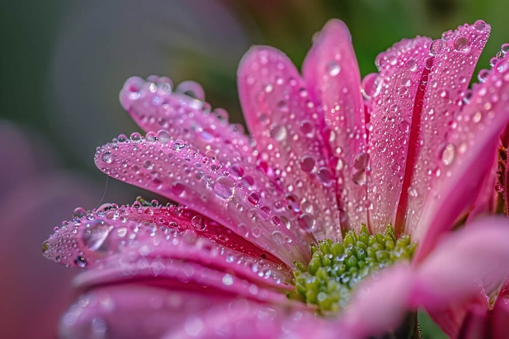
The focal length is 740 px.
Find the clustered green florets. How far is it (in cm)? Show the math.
Position in the image: (347, 265)
Opposite edges: (297, 293), (407, 235)
Apparent span = √((407 − 297)² + (293 − 235)²) = 124 px
Physical span ≈ 1.1 cm
Distance = focal length × physical span / apparent span = 740 × 1.1 / 124 = 6.6 cm
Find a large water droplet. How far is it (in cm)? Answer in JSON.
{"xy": [96, 235], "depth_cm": 5.7}
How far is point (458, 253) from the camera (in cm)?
4.1
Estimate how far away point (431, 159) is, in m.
0.064
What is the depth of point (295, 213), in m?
0.071
